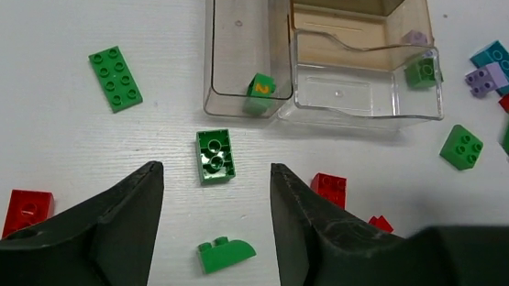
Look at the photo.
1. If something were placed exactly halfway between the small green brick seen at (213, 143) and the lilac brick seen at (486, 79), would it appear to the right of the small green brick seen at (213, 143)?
yes
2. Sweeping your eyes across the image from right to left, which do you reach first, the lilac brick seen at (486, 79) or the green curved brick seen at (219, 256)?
the lilac brick
